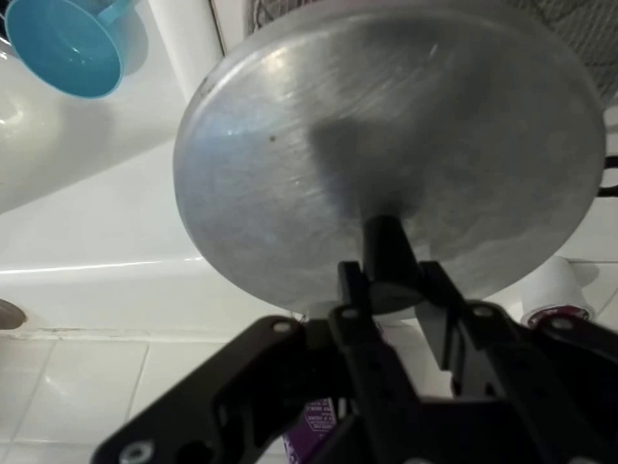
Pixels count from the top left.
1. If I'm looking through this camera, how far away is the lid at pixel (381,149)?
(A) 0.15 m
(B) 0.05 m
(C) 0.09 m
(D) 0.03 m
A
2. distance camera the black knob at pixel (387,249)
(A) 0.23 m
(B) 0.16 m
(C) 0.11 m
B
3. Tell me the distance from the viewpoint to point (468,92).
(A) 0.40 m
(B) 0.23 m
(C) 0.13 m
C
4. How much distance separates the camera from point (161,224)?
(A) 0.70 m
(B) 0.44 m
B
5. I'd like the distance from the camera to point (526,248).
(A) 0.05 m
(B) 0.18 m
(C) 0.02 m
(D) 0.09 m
B
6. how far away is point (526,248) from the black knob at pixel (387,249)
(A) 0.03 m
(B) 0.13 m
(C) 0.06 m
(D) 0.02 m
C
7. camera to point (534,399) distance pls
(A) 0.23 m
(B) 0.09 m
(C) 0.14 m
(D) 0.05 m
B
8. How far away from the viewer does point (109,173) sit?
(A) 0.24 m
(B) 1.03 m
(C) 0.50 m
C
